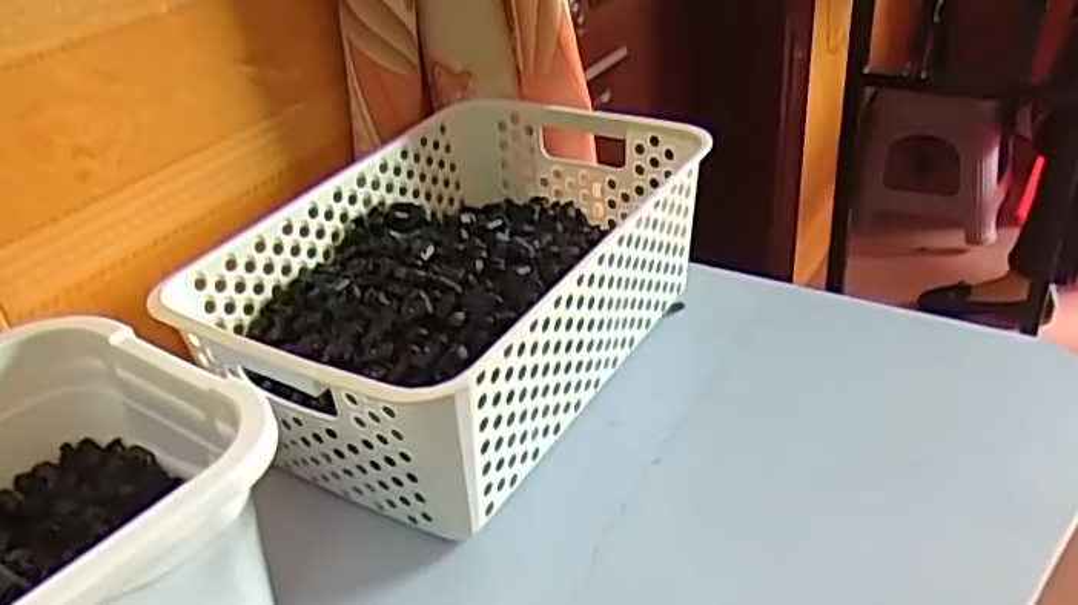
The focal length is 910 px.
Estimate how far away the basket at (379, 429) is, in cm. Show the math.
Opposite edges: (283, 469), (693, 126)
Physical span ≈ 33.0 cm
Apparent span = sqrt((693 - 283)^2 + (469 - 126)^2) = 535 px
Depth = focal length * physical span / apparent span = 910 * 33.0 / 535 = 56.1 cm
